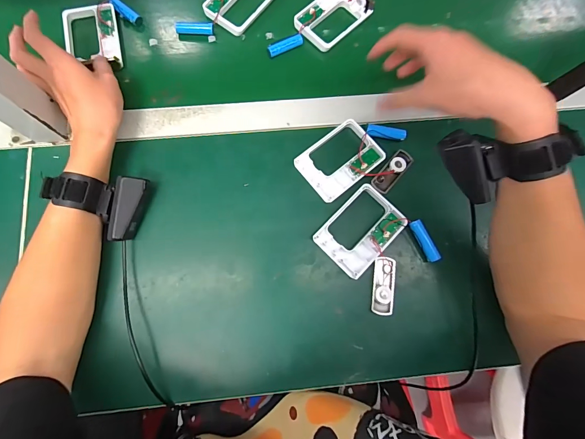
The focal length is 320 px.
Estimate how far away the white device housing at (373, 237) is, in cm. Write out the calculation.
Edge pixels: (389, 201), (332, 260)
Real size ≈ 9.5 cm
Size in the image = √((389 - 332)² + (260 - 201)²) = 82 px
Distance from the camera = focal length × real size / size in the image = 320 × 9.5 / 82 = 37.1 cm
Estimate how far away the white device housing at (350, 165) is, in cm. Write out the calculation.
Edge pixels: (309, 184), (369, 135)
Real size ≈ 9.4 cm
Size in the image = √((369 - 309)² + (184 - 135)²) = 77 px
Distance from the camera = focal length × real size / size in the image = 320 × 9.4 / 77 = 39.1 cm
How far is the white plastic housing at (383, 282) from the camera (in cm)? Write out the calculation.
Edge pixels: (385, 256), (381, 316)
Real size ≈ 6.7 cm
Size in the image = √((385 - 381)² + (316 - 256)²) = 60 px
Distance from the camera = focal length × real size / size in the image = 320 × 6.7 / 60 = 35.7 cm
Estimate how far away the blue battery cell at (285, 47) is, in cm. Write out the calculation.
Edge pixels: (268, 53), (303, 38)
Real size ≈ 5.1 cm
Size in the image = √((303 - 268)² + (53 - 38)²) = 38 px
Distance from the camera = focal length × real size / size in the image = 320 × 5.1 / 38 = 42.9 cm
